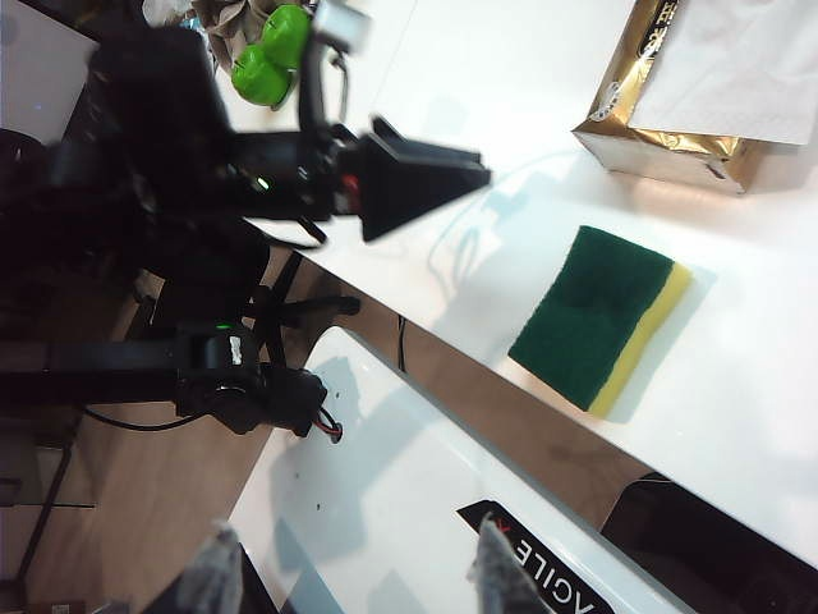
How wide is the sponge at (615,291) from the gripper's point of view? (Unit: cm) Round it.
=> Somewhere near 7 cm.
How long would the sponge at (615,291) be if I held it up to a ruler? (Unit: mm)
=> It comes to about 100 mm.
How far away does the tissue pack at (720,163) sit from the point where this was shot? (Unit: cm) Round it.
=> Maybe 31 cm.
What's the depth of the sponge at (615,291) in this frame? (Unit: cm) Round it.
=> Roughly 35 cm.
